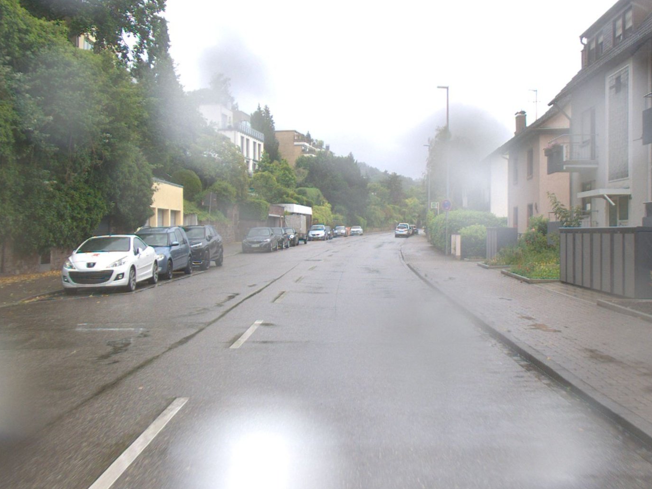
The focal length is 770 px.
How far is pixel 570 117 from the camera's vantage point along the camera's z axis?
33006 millimetres

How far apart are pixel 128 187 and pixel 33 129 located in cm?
941

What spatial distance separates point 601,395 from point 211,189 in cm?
5094

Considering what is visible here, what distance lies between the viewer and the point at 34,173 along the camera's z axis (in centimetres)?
2324

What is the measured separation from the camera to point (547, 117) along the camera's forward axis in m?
39.1

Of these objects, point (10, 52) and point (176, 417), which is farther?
point (10, 52)

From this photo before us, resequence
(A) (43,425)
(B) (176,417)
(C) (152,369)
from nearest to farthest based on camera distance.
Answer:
(A) (43,425)
(B) (176,417)
(C) (152,369)

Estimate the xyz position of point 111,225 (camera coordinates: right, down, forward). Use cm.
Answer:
(-923, -79, 3348)

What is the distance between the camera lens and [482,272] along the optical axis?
2438 centimetres

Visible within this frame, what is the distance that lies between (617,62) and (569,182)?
1443 cm

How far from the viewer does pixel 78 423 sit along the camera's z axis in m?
6.32

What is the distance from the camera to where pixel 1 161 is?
70.7ft

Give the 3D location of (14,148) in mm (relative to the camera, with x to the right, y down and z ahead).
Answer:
(-8938, -2646, 22310)

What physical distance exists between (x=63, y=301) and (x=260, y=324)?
289 inches

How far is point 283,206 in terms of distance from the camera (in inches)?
3124

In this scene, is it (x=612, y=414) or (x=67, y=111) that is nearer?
(x=612, y=414)

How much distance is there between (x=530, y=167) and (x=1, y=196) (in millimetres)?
29679

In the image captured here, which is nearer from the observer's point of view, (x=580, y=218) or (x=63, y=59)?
(x=63, y=59)

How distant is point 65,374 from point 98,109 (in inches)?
690

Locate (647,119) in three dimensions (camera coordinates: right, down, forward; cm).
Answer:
(884, -330, 2079)

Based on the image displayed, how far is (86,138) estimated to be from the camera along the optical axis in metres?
25.9

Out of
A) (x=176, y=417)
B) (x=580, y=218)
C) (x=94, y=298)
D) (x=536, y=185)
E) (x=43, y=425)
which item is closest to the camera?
(x=43, y=425)

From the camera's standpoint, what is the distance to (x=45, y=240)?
25.2 metres
